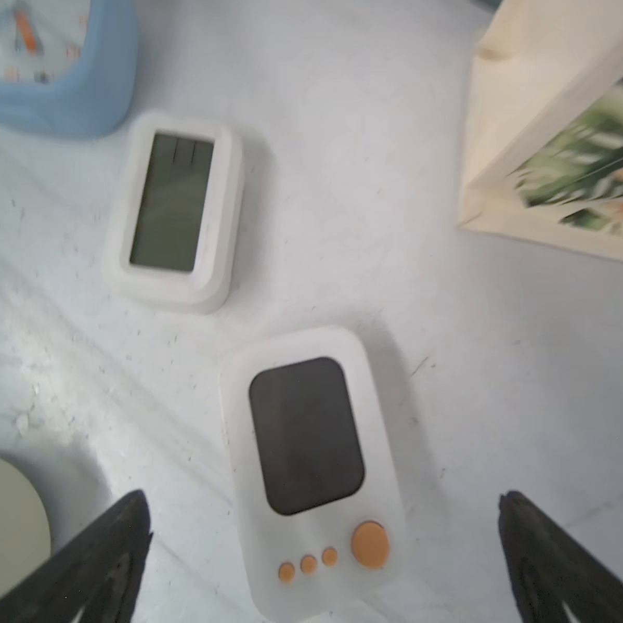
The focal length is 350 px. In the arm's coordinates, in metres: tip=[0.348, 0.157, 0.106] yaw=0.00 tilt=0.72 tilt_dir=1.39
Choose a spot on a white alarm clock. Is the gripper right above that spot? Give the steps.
White alarm clock: pixel (313, 458)
Going straight down, the gripper lands at: (306, 473)
Offset right in the picture ≈ 0.003 m
Offset up in the picture ≈ 0.005 m
Picture right, in the arm's axes = (cos(yaw), sin(yaw)) = (cos(0.00), sin(0.00)) = (1.000, 0.000)
Picture up, in the arm's axes = (-sin(yaw), cos(yaw)) = (0.000, 1.000)
Move = offset right * picture right + offset up * picture up = 0.003 * (1.000, 0.000) + 0.005 * (0.000, 1.000) = (0.003, 0.005) m
New position = tip + move = (0.348, 0.157) + (0.003, 0.005) = (0.351, 0.162) m
Length of the move = sqrt(0.003^2 + 0.005^2) = 0.006 m
Lined up (within 0.02 m)? 0.006 < 0.02, so yes
